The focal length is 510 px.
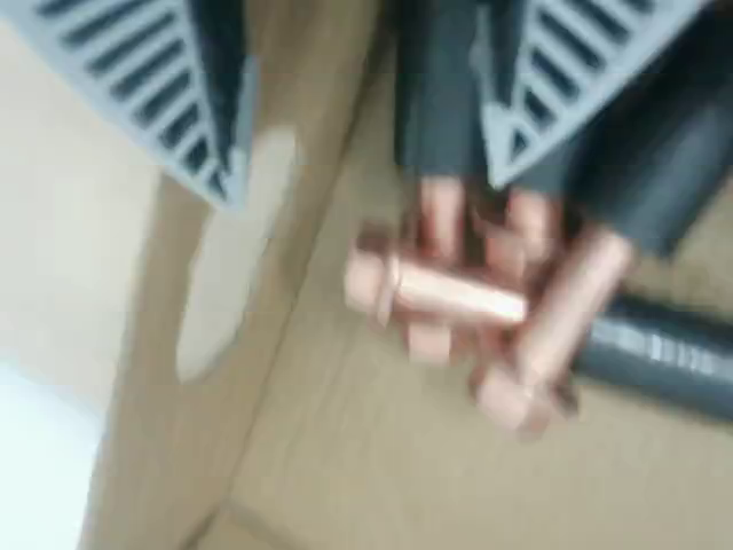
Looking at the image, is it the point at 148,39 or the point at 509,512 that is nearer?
the point at 148,39

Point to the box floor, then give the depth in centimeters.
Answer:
(333,458), 16.9 centimeters

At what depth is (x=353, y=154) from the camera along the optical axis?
0.532 feet

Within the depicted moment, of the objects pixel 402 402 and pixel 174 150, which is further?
pixel 402 402

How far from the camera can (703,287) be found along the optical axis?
149 millimetres

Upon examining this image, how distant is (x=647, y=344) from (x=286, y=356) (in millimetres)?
106

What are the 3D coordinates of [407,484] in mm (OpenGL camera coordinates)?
(9, -66, -164)

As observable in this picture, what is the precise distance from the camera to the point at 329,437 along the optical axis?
0.168 meters

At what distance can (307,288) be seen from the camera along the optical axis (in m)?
0.168

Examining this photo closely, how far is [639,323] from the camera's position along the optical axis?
0.131 meters

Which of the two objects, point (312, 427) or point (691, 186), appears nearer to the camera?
point (691, 186)

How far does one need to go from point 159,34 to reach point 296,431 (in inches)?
4.91

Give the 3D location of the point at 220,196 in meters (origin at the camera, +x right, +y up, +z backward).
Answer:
(-0.036, 0.018, -0.116)

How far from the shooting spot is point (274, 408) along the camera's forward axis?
17.2 centimetres

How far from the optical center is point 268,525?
177mm

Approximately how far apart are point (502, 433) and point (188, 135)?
121 mm

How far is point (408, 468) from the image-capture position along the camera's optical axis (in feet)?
0.538

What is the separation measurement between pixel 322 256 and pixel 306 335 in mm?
26
